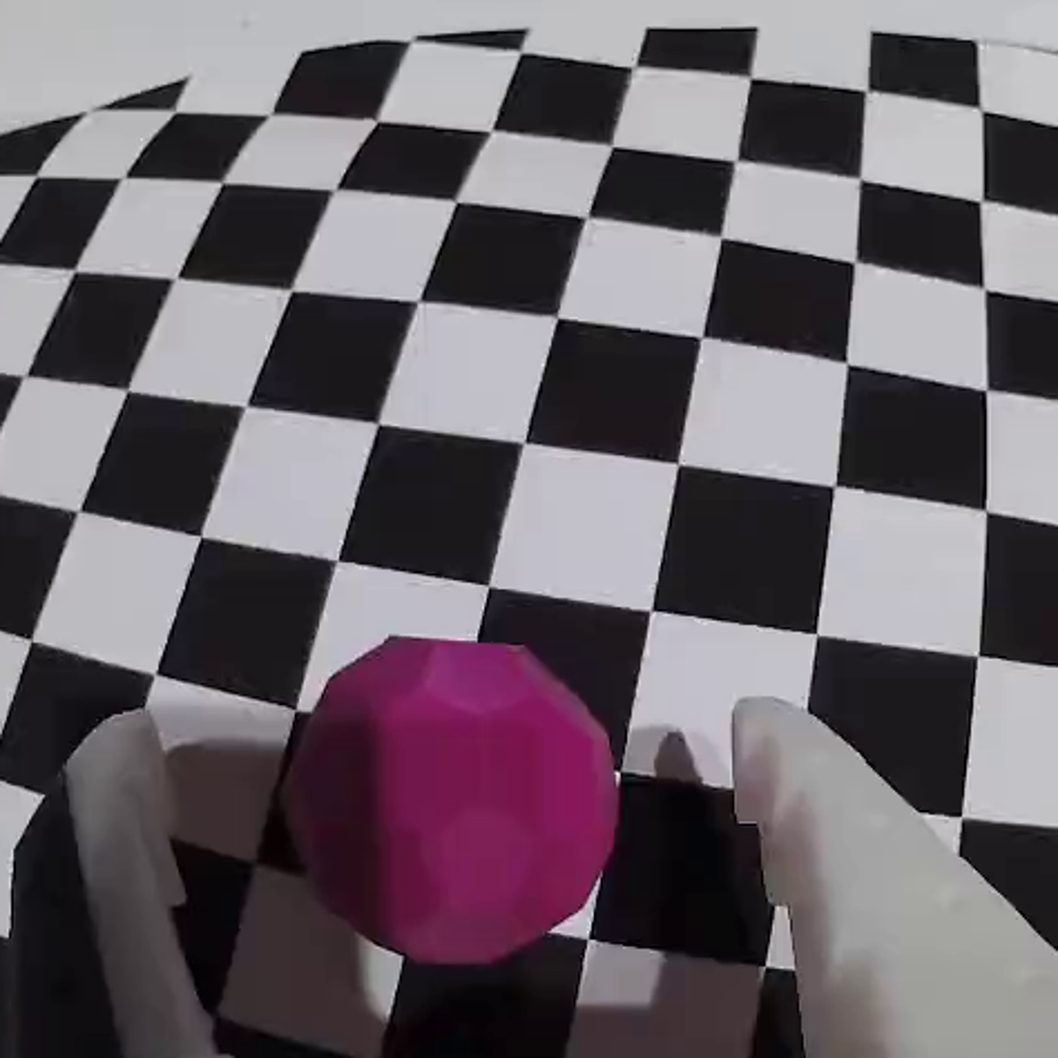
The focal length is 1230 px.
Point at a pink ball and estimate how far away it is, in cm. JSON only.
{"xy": [449, 786], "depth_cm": 10.7}
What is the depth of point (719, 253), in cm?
17.4
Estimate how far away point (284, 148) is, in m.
0.187
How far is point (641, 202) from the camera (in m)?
0.179
